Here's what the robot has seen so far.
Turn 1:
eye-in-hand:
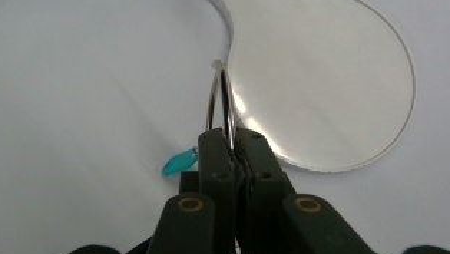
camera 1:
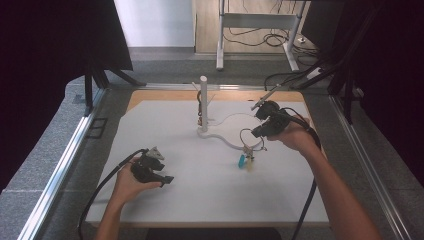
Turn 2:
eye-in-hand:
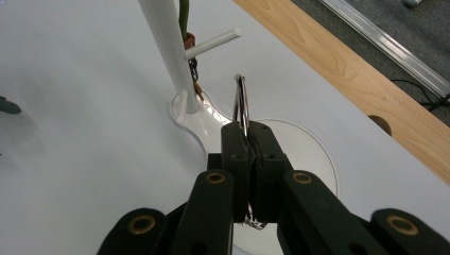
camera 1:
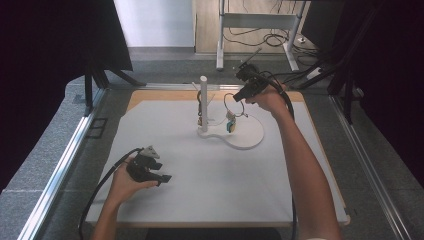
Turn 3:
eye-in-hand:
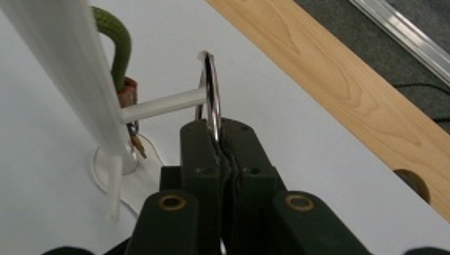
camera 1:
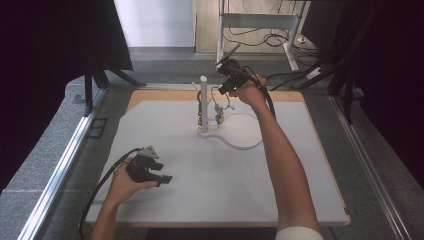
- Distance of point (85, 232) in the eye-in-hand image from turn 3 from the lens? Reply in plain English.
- I'd estimate 27.1 centimetres.
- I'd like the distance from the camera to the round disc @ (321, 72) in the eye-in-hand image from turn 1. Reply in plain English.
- I'd say 28.5 centimetres.
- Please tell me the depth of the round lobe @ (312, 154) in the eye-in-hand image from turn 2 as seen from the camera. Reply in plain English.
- Its depth is about 29.9 centimetres.
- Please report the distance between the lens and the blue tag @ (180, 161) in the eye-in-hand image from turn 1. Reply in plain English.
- Looks like 26.5 centimetres.
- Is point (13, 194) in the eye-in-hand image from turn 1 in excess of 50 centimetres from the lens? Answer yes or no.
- No.
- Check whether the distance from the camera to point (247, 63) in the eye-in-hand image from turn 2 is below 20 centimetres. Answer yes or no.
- No.
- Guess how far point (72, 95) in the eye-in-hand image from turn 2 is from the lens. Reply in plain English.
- Maybe 32.9 centimetres.
